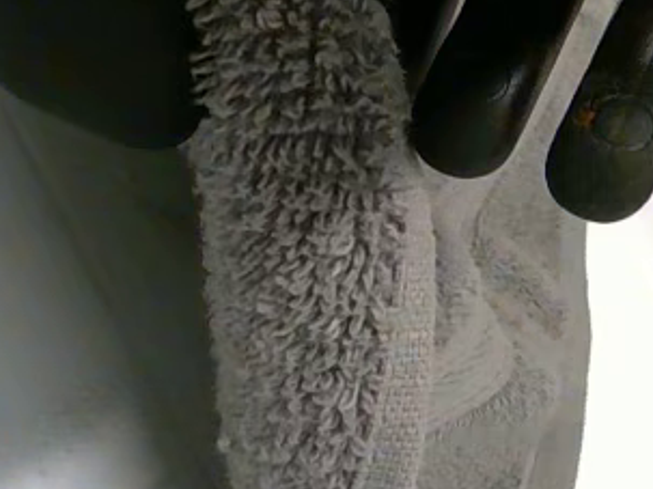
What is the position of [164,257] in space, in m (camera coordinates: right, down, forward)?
(-0.037, 0.003, 0.194)

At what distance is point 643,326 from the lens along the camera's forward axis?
1.325ft

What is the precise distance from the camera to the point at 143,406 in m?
0.171

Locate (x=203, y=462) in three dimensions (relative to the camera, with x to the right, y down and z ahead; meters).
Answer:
(-0.025, 0.044, 0.176)

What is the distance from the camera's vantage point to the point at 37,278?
16.7cm

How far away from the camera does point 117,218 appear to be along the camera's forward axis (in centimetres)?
18.9

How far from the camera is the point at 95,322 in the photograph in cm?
17.2

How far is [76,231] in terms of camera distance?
0.179 m

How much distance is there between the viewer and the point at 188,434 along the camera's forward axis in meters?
0.177

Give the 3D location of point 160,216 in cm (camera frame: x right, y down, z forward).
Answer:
(-3.9, -0.7, 20.0)

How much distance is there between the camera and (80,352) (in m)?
0.167

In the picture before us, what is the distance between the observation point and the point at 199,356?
0.189 m
